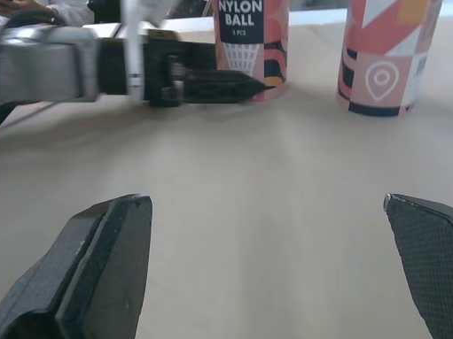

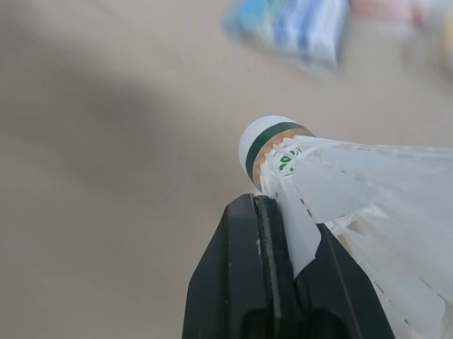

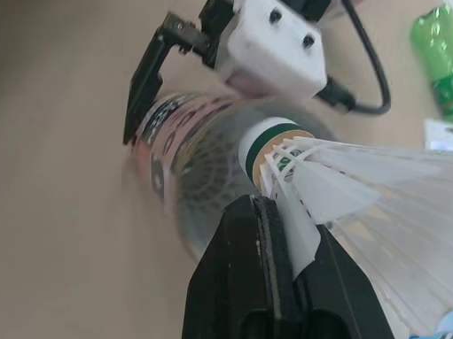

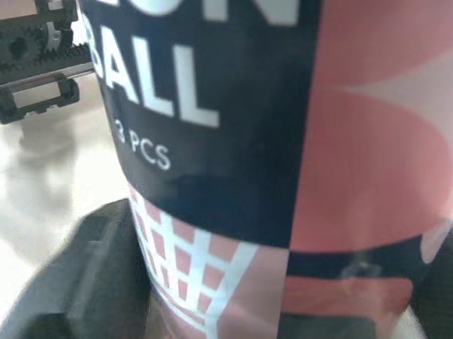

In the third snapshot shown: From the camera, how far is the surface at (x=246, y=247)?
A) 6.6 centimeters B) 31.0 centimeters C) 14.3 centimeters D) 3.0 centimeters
A)
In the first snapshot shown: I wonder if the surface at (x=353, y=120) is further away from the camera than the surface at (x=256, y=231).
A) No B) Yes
B)
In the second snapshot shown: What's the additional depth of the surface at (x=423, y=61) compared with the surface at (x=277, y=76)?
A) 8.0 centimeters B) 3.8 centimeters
A)
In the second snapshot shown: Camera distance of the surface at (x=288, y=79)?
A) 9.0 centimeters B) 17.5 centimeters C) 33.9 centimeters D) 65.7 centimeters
C)
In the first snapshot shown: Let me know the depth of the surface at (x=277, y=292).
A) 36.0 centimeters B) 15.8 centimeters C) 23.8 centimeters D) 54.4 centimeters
B)
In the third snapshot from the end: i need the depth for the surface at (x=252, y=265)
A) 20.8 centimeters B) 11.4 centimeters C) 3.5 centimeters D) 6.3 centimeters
D)
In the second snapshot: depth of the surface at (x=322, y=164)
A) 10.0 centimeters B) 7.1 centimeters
A)
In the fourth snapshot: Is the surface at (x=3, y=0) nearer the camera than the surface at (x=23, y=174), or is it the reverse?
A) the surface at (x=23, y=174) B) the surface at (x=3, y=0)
B)
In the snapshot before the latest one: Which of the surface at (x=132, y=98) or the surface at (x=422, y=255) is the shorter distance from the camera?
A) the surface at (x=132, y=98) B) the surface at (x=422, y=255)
B)
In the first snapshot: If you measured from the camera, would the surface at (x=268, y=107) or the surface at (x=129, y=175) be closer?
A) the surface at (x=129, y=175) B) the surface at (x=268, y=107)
A)
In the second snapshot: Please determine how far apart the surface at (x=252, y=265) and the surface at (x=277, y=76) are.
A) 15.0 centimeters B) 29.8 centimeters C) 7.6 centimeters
B)
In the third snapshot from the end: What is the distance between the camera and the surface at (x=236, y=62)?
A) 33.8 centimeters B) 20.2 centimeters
A)
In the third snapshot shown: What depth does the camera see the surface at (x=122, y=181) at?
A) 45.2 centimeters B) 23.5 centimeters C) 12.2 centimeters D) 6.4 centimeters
B)
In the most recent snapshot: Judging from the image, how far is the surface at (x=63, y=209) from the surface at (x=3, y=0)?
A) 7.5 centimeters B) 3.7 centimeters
A)
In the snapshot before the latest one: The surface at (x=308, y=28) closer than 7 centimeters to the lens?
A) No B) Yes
A)
